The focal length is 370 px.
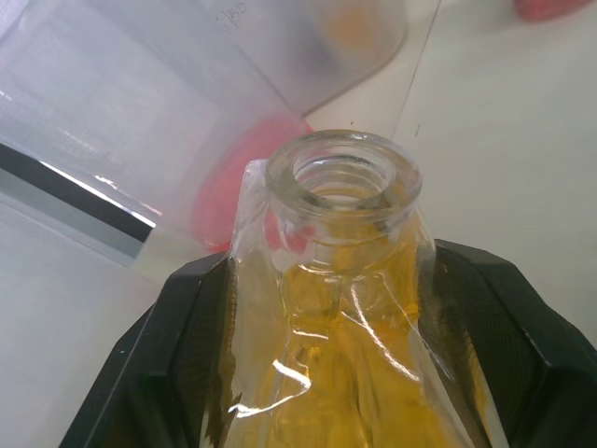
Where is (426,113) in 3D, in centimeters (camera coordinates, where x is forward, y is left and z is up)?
(30.5, -10.7, 9.1)

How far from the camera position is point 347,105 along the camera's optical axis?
15.42 inches

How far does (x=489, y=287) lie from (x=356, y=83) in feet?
1.134

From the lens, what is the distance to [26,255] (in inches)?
8.98

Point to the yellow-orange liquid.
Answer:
(373, 373)

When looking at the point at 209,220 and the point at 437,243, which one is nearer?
the point at 437,243

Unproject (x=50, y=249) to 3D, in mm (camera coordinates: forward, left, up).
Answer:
(248, 167, -18)

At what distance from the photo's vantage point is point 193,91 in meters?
0.251

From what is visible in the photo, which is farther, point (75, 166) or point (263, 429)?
point (75, 166)

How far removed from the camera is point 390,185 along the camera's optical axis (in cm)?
9.3

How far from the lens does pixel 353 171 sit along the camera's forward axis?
0.097 meters

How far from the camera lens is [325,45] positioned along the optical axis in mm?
341

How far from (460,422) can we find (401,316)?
2.2cm

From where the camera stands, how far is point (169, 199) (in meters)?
0.271

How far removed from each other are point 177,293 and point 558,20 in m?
0.324

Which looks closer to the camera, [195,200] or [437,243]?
[437,243]

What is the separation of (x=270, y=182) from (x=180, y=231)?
0.222 m

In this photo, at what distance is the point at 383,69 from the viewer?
36.5 centimetres
